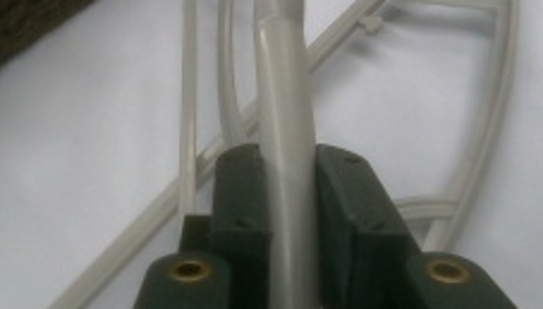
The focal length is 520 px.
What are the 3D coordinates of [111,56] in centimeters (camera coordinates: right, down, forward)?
(-8.9, -5.4, 28.2)

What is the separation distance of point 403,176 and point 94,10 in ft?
0.69

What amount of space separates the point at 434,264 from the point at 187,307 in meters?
0.04

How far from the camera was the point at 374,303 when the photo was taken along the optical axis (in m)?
0.08

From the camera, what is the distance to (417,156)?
0.21 m

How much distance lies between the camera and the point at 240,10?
0.904 ft

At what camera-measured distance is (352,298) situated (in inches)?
2.97

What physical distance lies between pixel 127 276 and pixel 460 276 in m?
0.16

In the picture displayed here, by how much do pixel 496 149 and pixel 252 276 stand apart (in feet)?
0.53

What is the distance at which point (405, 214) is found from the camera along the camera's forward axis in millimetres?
188

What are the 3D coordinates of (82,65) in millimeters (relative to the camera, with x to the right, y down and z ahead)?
(-106, -49, 283)

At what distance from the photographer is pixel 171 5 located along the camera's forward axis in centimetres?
29.4

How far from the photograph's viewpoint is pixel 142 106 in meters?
0.26

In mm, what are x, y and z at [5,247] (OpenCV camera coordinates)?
(-121, 43, 228)

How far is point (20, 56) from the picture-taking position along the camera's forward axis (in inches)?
11.80

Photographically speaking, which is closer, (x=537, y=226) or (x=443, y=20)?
(x=537, y=226)

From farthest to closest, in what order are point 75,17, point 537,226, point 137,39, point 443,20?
point 75,17
point 137,39
point 443,20
point 537,226

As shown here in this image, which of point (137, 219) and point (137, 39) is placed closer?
point (137, 219)

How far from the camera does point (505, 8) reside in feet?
0.76

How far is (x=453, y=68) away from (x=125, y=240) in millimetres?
159

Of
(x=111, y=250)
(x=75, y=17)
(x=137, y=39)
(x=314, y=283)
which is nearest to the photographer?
(x=314, y=283)

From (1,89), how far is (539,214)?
0.898ft

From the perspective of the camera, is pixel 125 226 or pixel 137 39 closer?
pixel 125 226
